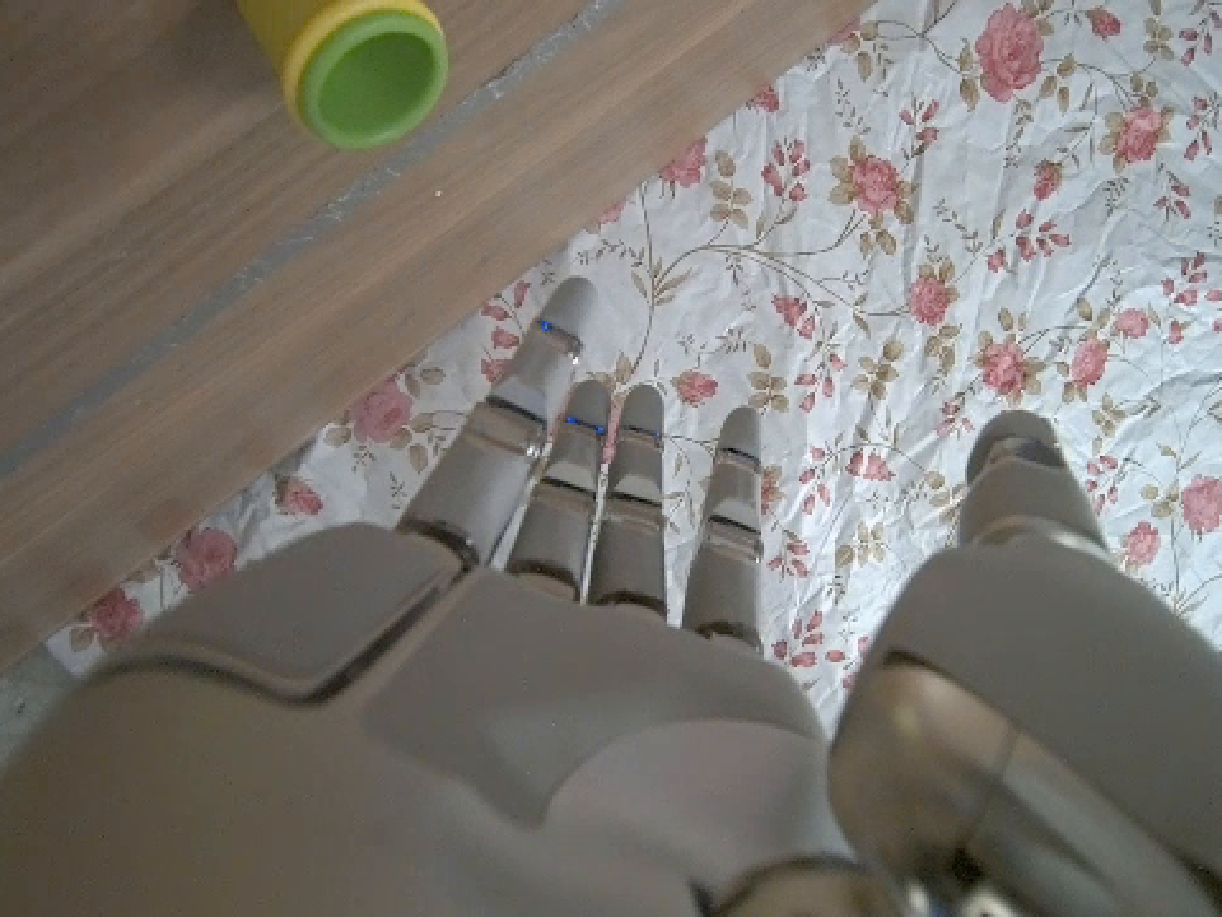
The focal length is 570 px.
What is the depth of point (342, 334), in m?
0.395
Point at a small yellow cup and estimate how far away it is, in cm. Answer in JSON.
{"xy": [378, 87], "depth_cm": 19.2}
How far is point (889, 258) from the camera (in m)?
0.602
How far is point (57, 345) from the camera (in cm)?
23.7
